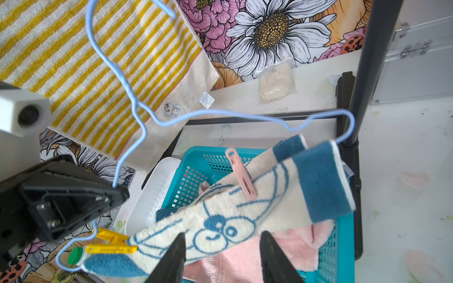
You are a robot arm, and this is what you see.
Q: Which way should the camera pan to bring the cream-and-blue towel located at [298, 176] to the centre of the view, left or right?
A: right
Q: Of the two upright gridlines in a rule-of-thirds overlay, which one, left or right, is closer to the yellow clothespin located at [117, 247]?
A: left
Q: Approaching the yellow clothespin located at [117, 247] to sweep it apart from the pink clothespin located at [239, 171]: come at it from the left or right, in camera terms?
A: right
